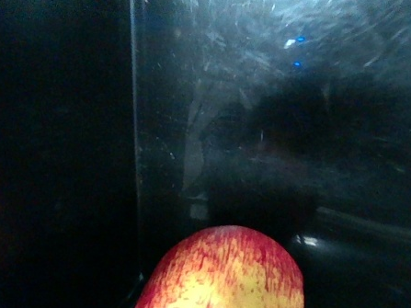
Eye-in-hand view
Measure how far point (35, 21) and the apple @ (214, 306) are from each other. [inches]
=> approx 4.2 in
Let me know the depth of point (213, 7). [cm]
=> That's 15.3 cm.
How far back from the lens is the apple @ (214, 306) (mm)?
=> It's 110 mm away.
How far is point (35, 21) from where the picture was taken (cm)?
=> That's 11.9 cm.
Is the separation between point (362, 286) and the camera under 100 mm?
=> No
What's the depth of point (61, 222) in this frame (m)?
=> Roughly 0.133 m.
